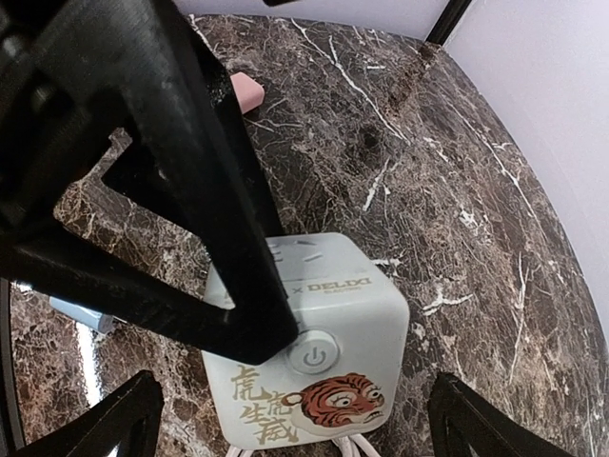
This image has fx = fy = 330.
With respect to the fingertips, the pale pink plug at (250, 92) shows up on the left side of the frame.
Given the location of the pale pink plug at (250, 92), the move that brings the white power strip at (326, 387) there in camera terms is 54 mm left, 181 mm up and 227 mm forward.
